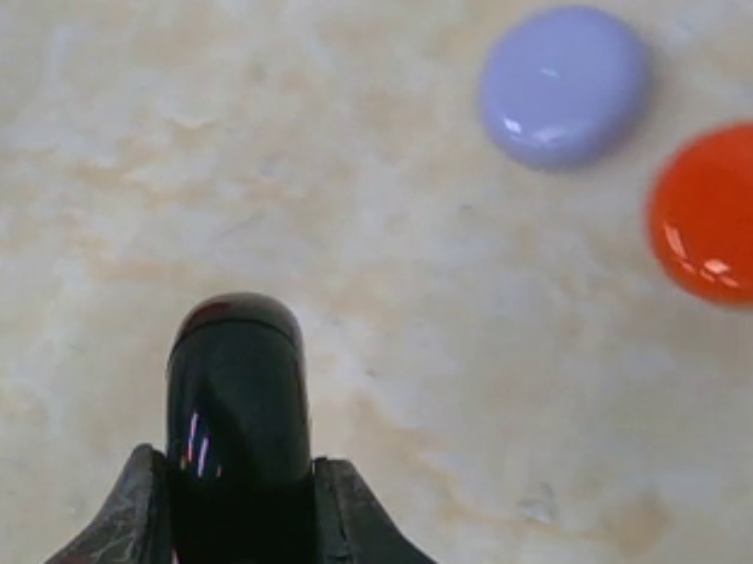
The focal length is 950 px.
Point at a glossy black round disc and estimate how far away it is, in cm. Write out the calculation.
Location: (236, 434)
Edge pixels: (168, 457), (308, 446)
Apparent span = √((308 - 168)² + (457 - 446)²) = 140 px
Real span ≈ 1.9 cm
Distance = focal length × real span / apparent span = 950 × 1.9 / 140 = 12.9 cm
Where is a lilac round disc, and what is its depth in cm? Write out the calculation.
Location: (565, 83)
Edge pixels: (478, 89), (650, 89)
Apparent span = 650 - 478 = 172 px
Real span ≈ 4.9 cm
Distance = focal length × real span / apparent span = 950 × 4.9 / 172 = 27.1 cm
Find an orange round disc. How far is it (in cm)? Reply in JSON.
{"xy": [749, 209], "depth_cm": 24.0}
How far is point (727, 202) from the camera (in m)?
0.24
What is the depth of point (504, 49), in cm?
28.5
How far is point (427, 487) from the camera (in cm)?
28.6
